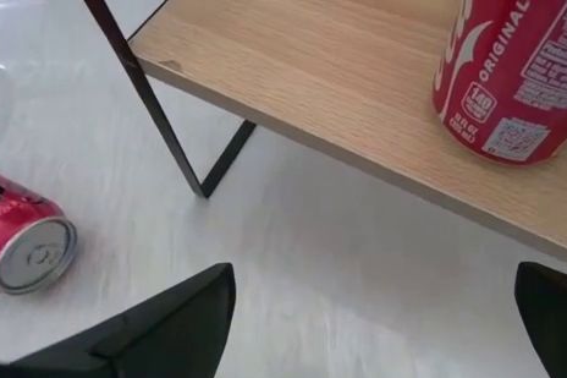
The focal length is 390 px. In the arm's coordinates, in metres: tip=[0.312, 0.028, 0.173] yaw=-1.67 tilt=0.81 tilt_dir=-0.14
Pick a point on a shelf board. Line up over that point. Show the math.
Shelf board: pixel (315, 66)
Spot straight below the gripper: (346, 359)
Offset right in the image: about -0.021 m
Offset up in the image: about 0.110 m
Image right, in the arm's axes = (cos(yaw), sin(yaw)) = (cos(-1.67), sin(-1.67)) = (-0.099, -0.995)
Image up, in the arm's axes = (-sin(yaw), cos(yaw)) = (0.995, -0.099)
Move = offset right * image right + offset up * image up = -0.021 * (-0.099, -0.995) + 0.110 * (0.995, -0.099) = (0.112, 0.010) m
Target = tip + move = (0.312, 0.028) + (0.112, 0.010) = (0.424, 0.038) m
Distance to move = sqrt(0.112^2 + 0.010^2) = 0.112 m
Lined up before moving (within 0.02 m)? 0.112 >= 0.02, so no
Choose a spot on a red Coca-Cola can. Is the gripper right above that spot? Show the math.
Red Coca-Cola can: pixel (12, 230)
Spot straight below the gripper: (346, 359)
Offset right in the image: about -0.198 m
Offset up in the image: about 0.063 m
Image right, in the arm's axes = (cos(yaw), sin(yaw)) = (cos(-1.67), sin(-1.67)) = (-0.099, -0.995)
Image up, in the arm's axes = (-sin(yaw), cos(yaw)) = (0.995, -0.099)
Move = offset right * image right + offset up * image up = -0.198 * (-0.099, -0.995) + 0.063 * (0.995, -0.099) = (0.082, 0.191) m
Target = tip + move = (0.312, 0.028) + (0.082, 0.191) = (0.394, 0.219) m
Distance to move = sqrt(0.082^2 + 0.191^2) = 0.208 m
Lined up (within 0.02 m)? 0.208 >= 0.02, so no
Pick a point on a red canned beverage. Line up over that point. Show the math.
Red canned beverage: pixel (546, 59)
Spot straight below the gripper: (346, 359)
Offset right in the image: about 0.050 m
Offset up in the image: about 0.063 m
Image right, in the arm's axes = (cos(yaw), sin(yaw)) = (cos(-1.67), sin(-1.67)) = (-0.099, -0.995)
Image up, in the arm's axes = (-sin(yaw), cos(yaw)) = (0.995, -0.099)
Move = offset right * image right + offset up * image up = 0.050 * (-0.099, -0.995) + 0.063 * (0.995, -0.099) = (0.058, -0.056) m
Target = tip + move = (0.312, 0.028) + (0.058, -0.056) = (0.370, -0.028) m
Distance to move = sqrt(0.058^2 + (-0.056)^2) = 0.081 m
Lined up before moving (within 0.02 m)? 0.081 >= 0.02, so no
